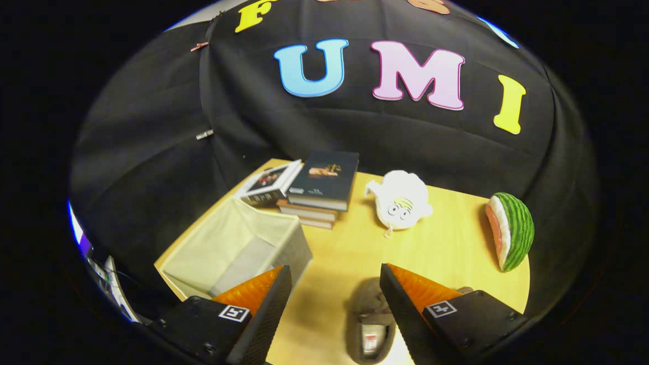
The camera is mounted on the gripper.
1. How much larger is the depth of the storage box at (237, 249) than that of the wooden table at (448, 249)?
[1] 1.8 cm
[2] 3.3 cm
[3] 6.2 cm
3
2. How much larger is the depth of the point at (344, 72) than that of the point at (208, 280)?
[1] 15.3 cm
[2] 26.2 cm
2
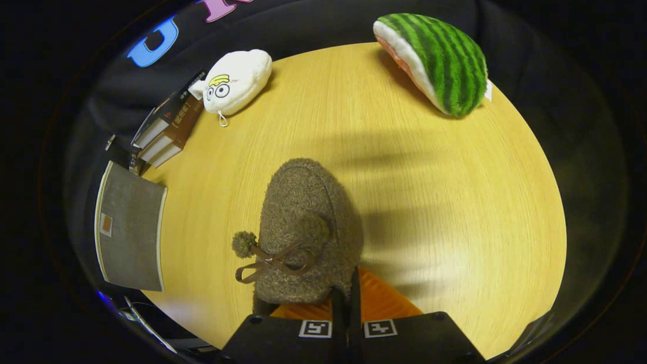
3. How much larger is the depth of the wooden tabletop at (436, 209) than that of the orange ribbed insole at (378, 304)?
[1] 15.9 cm
[2] 8.7 cm
2
